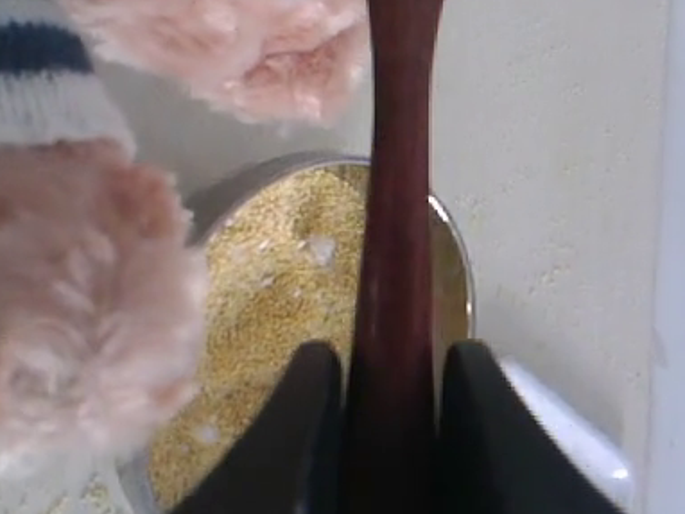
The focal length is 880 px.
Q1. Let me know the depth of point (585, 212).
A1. 48.8 centimetres

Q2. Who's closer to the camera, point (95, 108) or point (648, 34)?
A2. point (95, 108)

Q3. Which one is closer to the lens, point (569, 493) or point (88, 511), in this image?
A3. point (569, 493)

